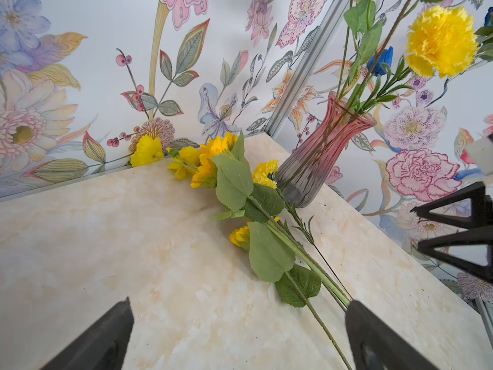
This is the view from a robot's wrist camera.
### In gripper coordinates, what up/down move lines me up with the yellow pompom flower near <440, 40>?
114 millimetres up

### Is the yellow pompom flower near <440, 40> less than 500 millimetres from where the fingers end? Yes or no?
Yes

